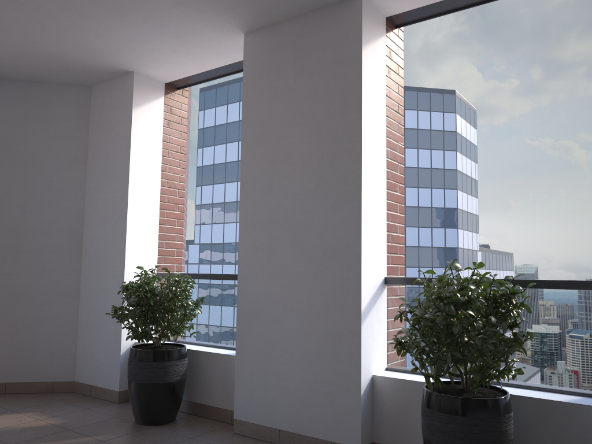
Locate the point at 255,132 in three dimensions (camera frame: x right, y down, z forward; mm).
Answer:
(-290, -645, 3704)

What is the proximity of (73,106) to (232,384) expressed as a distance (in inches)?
121

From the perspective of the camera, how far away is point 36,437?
3.43 m

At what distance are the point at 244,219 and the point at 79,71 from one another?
7.51 feet

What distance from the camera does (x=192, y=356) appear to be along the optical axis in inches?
160

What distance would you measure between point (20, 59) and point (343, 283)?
3.42 m

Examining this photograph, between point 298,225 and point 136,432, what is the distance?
6.03ft

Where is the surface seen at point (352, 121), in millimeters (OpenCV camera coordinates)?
(357, -635, 3245)

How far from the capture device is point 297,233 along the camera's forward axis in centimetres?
341

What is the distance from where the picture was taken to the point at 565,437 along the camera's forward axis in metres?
2.54

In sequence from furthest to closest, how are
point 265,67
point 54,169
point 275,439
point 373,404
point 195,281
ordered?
point 54,169
point 195,281
point 265,67
point 275,439
point 373,404

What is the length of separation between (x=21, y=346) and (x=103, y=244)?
1193 millimetres

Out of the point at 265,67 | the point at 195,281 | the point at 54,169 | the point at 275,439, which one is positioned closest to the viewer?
the point at 275,439

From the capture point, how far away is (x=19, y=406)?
418cm

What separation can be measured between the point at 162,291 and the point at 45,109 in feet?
7.82

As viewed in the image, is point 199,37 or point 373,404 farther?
point 199,37

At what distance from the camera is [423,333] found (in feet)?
8.91

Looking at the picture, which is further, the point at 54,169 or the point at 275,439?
the point at 54,169

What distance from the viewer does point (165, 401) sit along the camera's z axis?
3.71 meters

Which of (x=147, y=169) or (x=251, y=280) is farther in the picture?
(x=147, y=169)

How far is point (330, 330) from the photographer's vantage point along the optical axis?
10.5ft

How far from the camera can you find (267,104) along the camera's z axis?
3.67 metres

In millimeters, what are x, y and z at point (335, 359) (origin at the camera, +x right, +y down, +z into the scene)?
(244, 846, 3161)
